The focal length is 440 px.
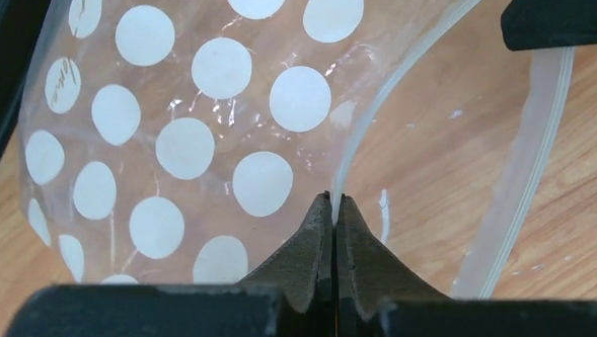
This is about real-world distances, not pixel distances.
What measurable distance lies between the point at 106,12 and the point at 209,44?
0.06 meters

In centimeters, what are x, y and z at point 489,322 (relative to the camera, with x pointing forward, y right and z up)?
(3.2, 1.4, -1.2)

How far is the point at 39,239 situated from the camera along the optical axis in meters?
0.30

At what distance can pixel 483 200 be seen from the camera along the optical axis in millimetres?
234

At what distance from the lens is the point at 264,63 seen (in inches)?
8.98

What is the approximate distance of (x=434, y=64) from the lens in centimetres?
23.9

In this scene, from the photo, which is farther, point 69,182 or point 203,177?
point 69,182

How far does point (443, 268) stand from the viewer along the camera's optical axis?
0.24 meters

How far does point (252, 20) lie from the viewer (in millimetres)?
235

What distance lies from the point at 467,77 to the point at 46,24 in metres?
0.26

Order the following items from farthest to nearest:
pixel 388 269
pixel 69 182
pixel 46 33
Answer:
pixel 46 33
pixel 69 182
pixel 388 269

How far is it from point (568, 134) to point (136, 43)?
0.781ft

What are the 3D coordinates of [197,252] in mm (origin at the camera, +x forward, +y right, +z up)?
(225, -50, -42)

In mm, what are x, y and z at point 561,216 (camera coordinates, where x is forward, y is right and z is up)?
(224, 142, -26)

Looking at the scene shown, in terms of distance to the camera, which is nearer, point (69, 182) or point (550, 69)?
point (550, 69)

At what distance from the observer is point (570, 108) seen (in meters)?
0.22

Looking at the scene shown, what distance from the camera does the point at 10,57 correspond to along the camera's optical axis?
0.28 metres

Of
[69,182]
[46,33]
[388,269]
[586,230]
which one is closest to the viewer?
[388,269]

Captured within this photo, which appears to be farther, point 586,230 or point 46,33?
point 46,33

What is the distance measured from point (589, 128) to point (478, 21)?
0.08m

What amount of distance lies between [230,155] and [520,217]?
0.518 ft

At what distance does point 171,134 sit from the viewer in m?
0.23

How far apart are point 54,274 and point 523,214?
291 millimetres
